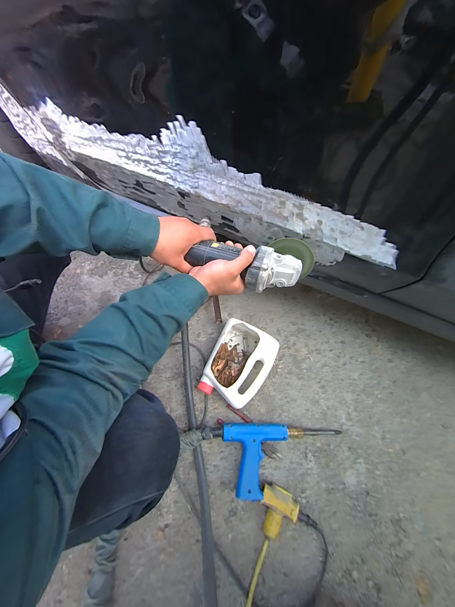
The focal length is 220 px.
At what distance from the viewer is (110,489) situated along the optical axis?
0.248 m

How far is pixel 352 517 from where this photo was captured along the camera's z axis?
0.519 meters

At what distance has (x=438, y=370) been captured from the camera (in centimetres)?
72.3

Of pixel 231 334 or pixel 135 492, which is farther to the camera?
pixel 231 334

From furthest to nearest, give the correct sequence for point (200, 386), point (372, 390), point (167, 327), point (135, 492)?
point (372, 390) → point (200, 386) → point (167, 327) → point (135, 492)

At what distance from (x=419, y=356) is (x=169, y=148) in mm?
956

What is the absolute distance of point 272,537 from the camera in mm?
483

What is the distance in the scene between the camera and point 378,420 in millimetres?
631

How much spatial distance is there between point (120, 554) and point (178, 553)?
0.126 metres

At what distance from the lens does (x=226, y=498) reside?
53.0 cm

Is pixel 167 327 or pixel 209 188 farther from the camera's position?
pixel 209 188

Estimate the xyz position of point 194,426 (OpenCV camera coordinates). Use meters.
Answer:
(-0.087, 0.323, 0.573)

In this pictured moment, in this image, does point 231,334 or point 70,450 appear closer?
point 70,450

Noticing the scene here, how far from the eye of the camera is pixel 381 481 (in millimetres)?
558

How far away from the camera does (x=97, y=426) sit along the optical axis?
25.3 cm

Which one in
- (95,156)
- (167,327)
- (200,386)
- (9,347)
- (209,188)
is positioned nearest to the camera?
(9,347)

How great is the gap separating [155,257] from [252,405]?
0.499 m

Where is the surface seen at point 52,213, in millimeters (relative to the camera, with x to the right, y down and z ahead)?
(-218, -112, 272)

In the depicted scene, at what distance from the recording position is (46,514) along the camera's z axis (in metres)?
0.172

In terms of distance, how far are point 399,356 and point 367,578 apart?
0.570m

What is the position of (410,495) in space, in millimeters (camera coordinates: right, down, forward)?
(461, 485, 551)

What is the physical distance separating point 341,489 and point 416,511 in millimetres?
181

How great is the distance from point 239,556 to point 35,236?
2.379 ft
